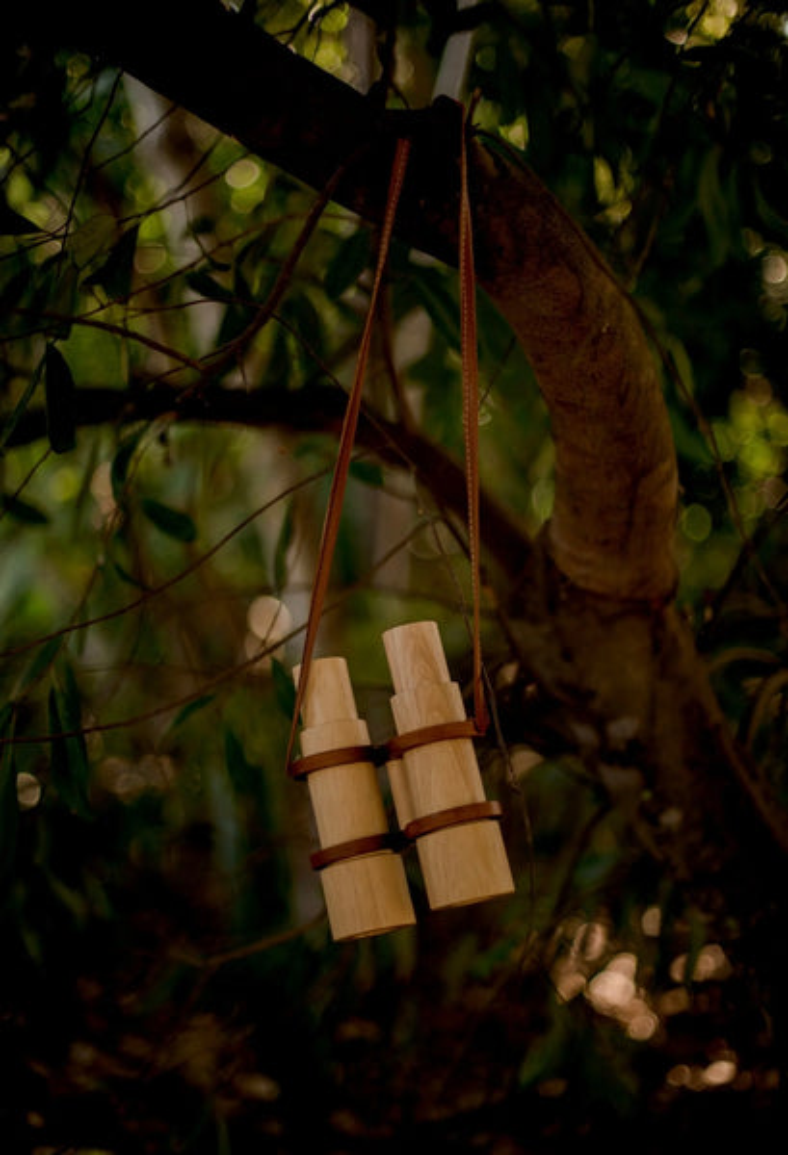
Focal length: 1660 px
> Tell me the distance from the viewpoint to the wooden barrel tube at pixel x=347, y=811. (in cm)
The depth is 73.4 cm.
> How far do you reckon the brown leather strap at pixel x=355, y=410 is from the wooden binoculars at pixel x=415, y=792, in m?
Best guess: 0.171 m.
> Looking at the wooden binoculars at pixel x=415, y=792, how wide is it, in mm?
I'd say 75 mm.
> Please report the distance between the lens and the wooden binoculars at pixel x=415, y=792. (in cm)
The wooden binoculars at pixel x=415, y=792 sits about 73.7 cm away.
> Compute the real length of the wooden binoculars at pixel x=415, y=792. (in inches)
It's about 5.1 in long.
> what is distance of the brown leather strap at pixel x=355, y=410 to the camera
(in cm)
72.1 cm, roughly.
